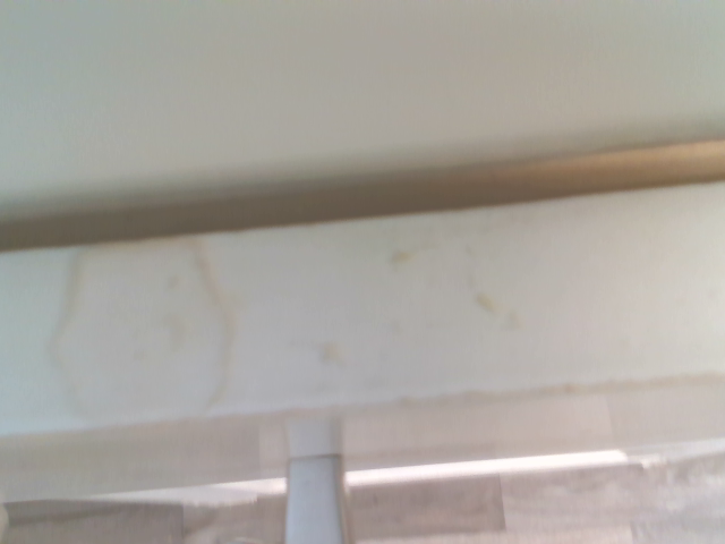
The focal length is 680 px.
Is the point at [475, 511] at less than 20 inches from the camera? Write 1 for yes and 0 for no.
0
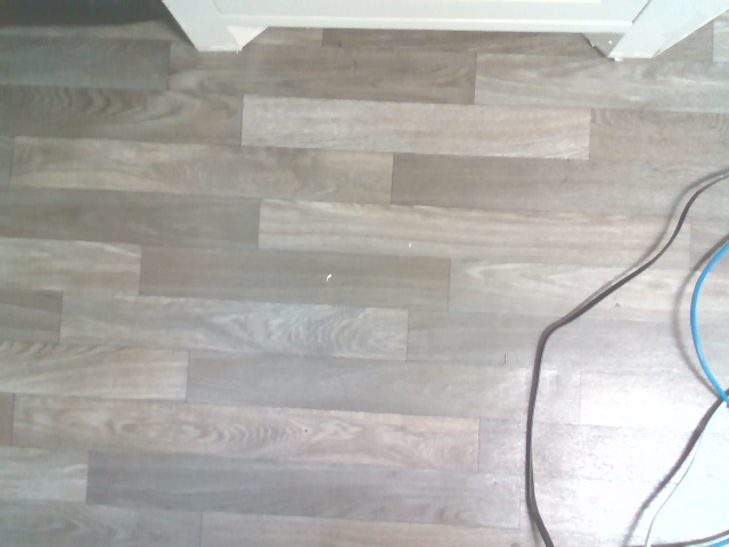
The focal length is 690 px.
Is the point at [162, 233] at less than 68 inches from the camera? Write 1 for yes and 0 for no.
1
